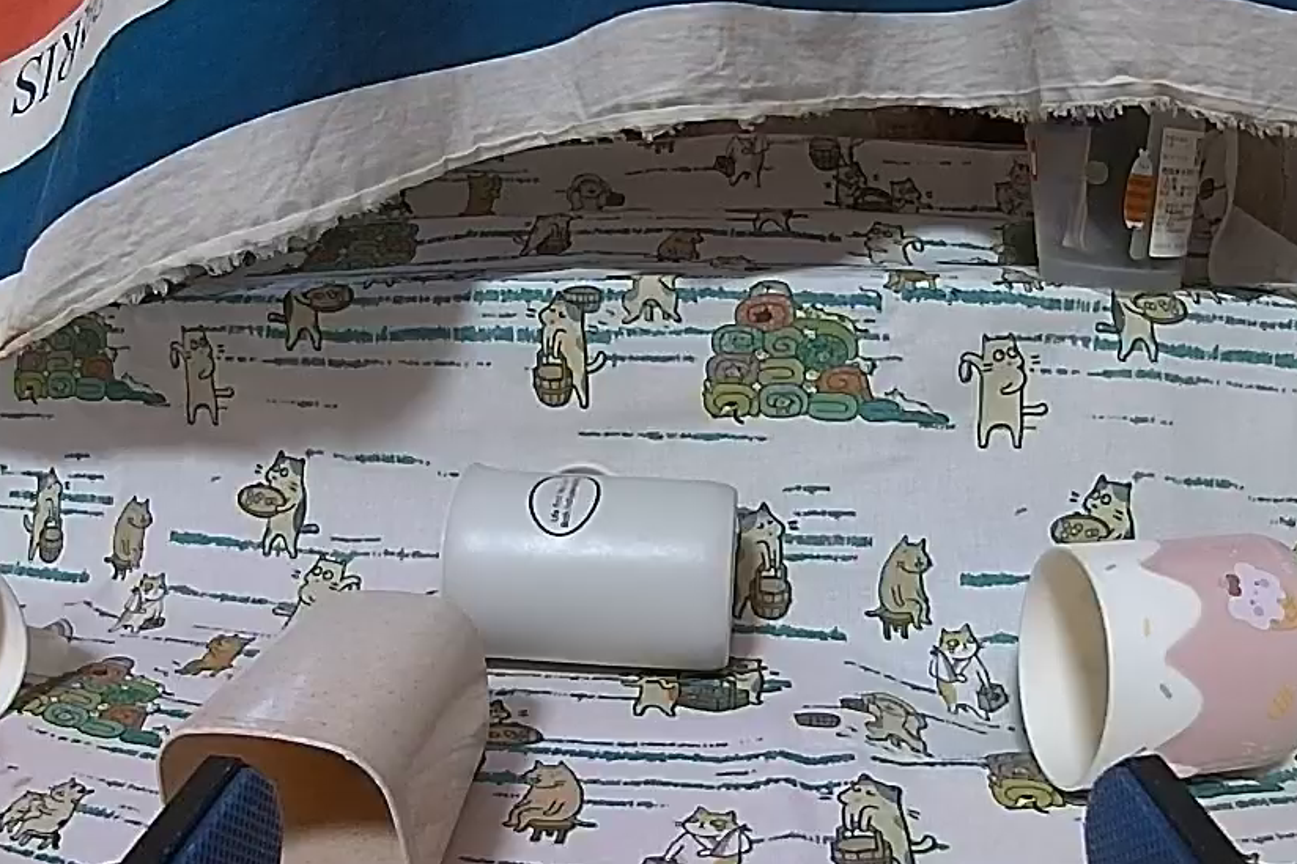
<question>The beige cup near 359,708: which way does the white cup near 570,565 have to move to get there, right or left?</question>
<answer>Left.</answer>
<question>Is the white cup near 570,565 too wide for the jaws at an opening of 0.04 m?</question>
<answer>Yes.</answer>
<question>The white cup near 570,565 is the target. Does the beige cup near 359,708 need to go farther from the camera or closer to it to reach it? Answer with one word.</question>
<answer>Farther.</answer>
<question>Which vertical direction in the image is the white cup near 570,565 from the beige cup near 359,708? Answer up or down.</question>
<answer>Up.</answer>
